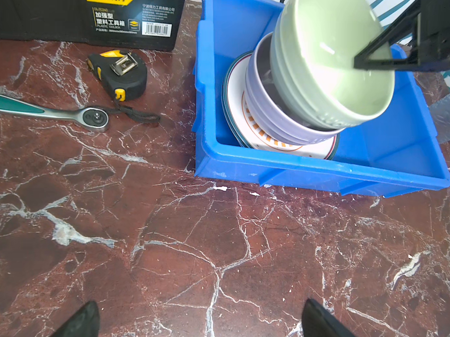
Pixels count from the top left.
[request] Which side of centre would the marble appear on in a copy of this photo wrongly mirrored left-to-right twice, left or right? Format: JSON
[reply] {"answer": "left"}
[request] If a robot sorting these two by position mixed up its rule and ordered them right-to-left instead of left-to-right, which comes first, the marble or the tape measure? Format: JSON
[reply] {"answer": "the tape measure"}
